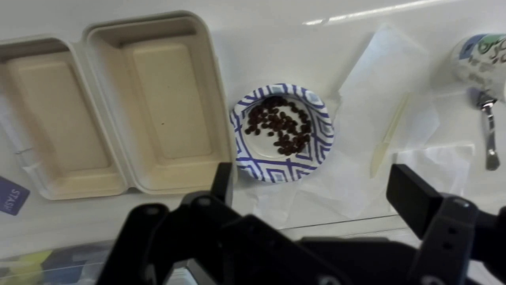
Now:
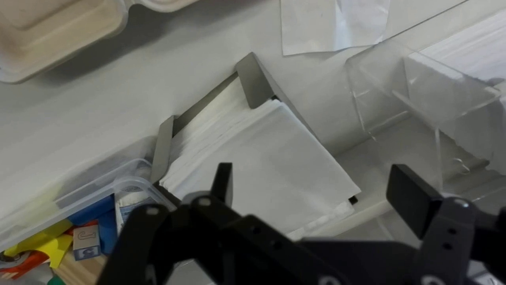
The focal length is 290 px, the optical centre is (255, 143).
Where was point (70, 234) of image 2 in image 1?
[41, 284]
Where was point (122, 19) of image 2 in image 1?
[123, 191]
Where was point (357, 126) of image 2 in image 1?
hidden
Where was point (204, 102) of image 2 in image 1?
hidden
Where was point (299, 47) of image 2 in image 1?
hidden
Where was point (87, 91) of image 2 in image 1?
[91, 205]
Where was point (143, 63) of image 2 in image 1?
[130, 201]
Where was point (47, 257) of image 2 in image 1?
out of view
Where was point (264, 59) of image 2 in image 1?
hidden
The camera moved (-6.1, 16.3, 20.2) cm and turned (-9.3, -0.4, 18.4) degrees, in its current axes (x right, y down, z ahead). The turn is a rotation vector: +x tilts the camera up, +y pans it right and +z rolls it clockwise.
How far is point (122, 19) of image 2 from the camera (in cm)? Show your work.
Same point in image 1: (123, 191)
Lens distortion: small
Corrected for the turn = (123, 191) rotated by (9.3, 0.4, -18.4) degrees = (142, 182)
Parallax in y = 182 - 19 = 163 px
Pixels from centre = 182 - 143 = 39 px
Depth = (focal length * move down - pixels from centre * move ahead) / parallax = (290 * 16.3 - 39 * 20.2) / 163 = (4727 - 787.8) / 163 = 3939.2 / 163 = 24.2 cm
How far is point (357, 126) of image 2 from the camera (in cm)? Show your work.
Same point in image 1: hidden, so can't triangulate
Depth by eye ~ 40.0 cm
